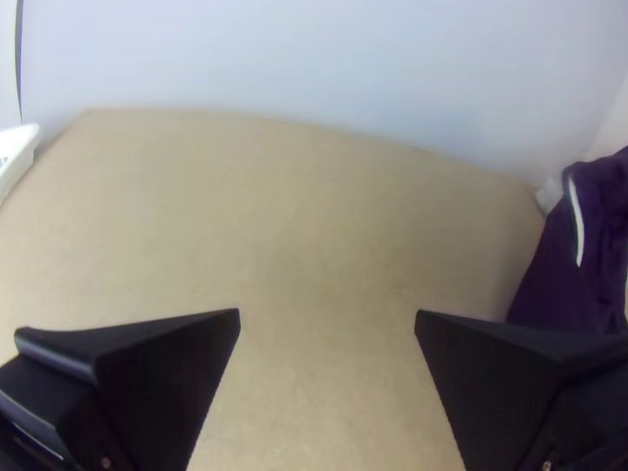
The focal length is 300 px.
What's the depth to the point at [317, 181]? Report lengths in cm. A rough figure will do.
It's 34 cm away.

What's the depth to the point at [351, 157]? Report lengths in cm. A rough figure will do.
It's 41 cm away.

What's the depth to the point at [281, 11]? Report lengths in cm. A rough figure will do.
It's 35 cm away.

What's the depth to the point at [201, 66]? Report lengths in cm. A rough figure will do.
It's 39 cm away.

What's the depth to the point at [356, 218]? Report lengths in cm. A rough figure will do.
It's 31 cm away.

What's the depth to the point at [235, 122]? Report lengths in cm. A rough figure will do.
It's 41 cm away.

